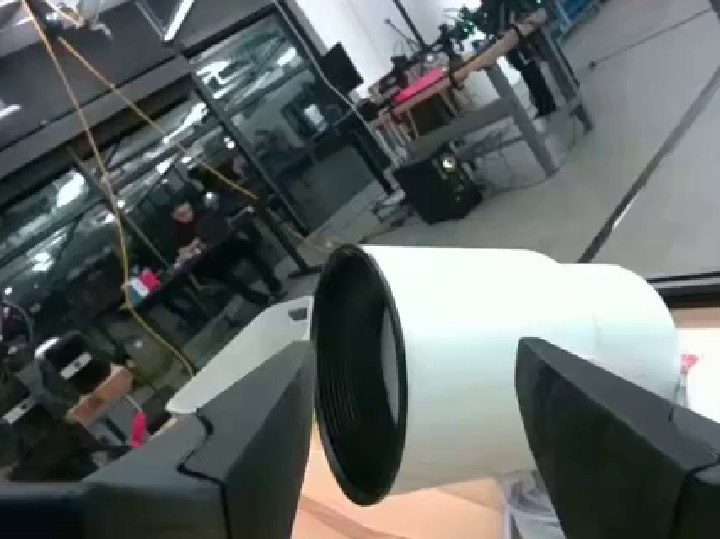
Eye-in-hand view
- range to point (419, 266): 0.7 feet
- point (650, 211) distance from viewpoint: 7.4 feet
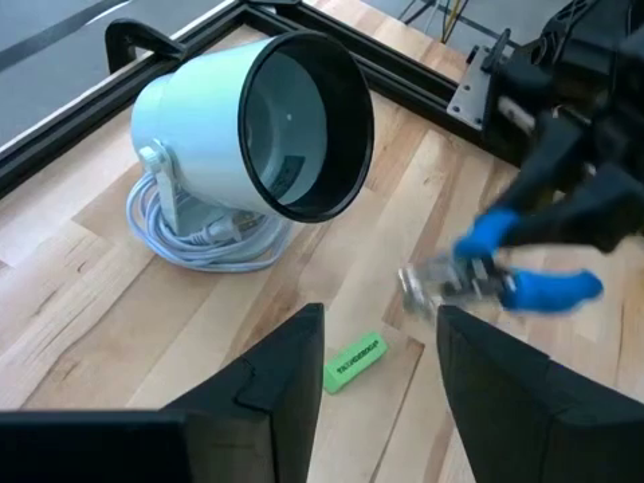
- range to point (3, 121): 4.8 feet
- point (81, 98) distance from viewpoint: 1.4 feet
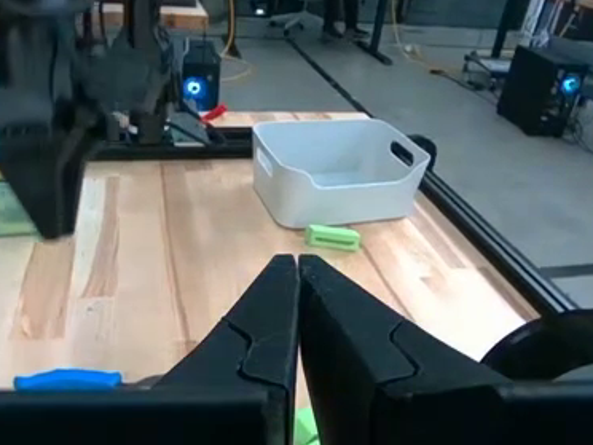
- range to point (115, 219): 1.9 feet
- point (48, 201) distance from viewpoint: 1.1 feet
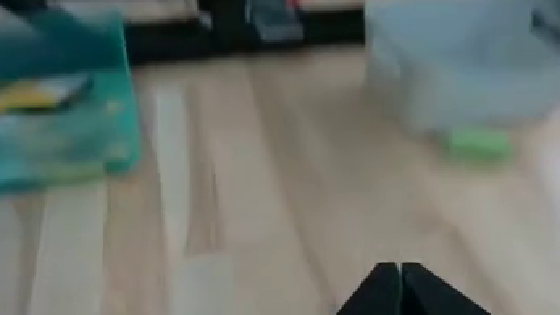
- range to point (514, 265): 1.2 feet
- point (388, 81) distance from viewpoint: 1.7 feet
